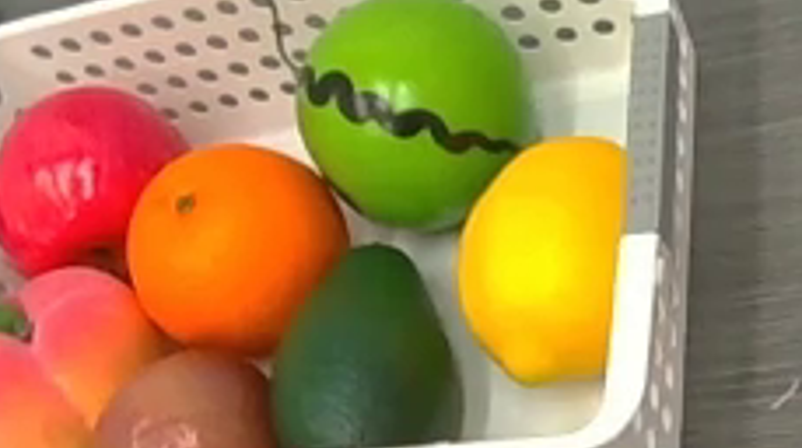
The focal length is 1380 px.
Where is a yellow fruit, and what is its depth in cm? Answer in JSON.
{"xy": [537, 264], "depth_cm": 41.6}
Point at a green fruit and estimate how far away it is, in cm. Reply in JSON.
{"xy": [411, 103], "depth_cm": 44.6}
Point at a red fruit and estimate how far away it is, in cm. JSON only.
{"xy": [71, 173], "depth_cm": 50.0}
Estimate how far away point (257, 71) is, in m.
0.531
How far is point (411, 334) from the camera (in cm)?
43.6
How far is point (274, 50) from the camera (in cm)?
52.3
